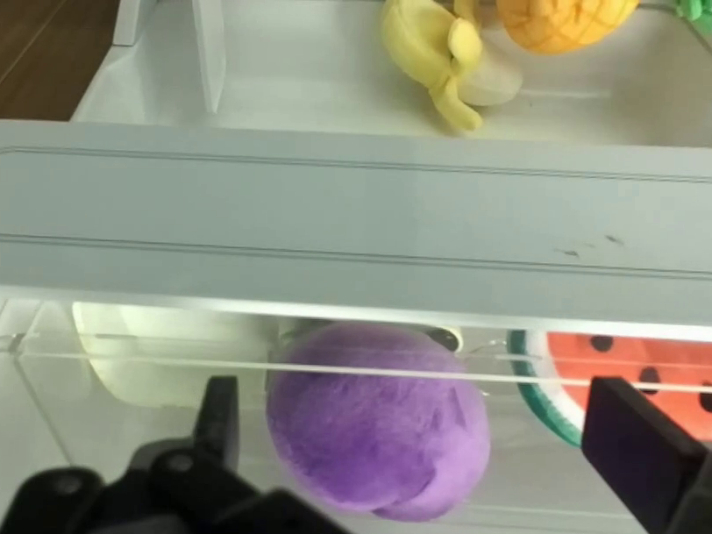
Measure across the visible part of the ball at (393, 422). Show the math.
Actual size ≈ 7.5 cm
Edge pixels: (267, 412), (488, 430)
Apparent size = sqrt((488 - 267)^2 + (430 - 412)^2) = 222 px
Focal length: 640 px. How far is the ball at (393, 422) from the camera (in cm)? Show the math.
Depth = focal length * actual size / apparent size = 640 * 7.5 / 222 = 21.6 cm
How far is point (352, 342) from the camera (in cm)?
21.7
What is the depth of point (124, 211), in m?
0.210
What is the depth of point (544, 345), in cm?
23.6
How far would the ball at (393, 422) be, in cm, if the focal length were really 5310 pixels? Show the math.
Depth = focal length * actual size / apparent size = 5310 * 7.5 / 222 = 179.4 cm
